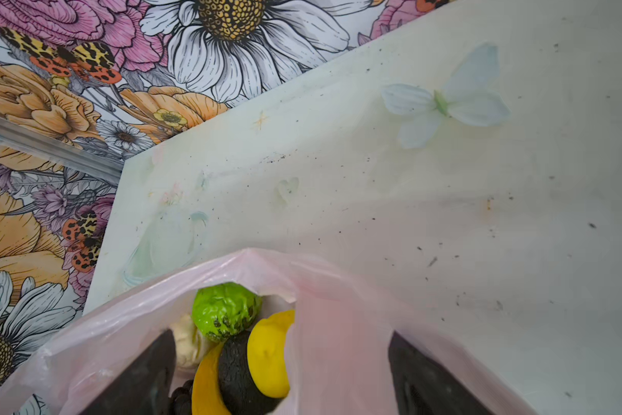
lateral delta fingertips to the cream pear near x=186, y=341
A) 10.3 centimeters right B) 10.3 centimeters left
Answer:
B)
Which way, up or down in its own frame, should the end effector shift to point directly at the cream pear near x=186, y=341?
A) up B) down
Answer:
B)
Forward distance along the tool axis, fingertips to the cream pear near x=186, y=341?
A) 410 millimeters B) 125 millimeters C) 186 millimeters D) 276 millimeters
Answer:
B)
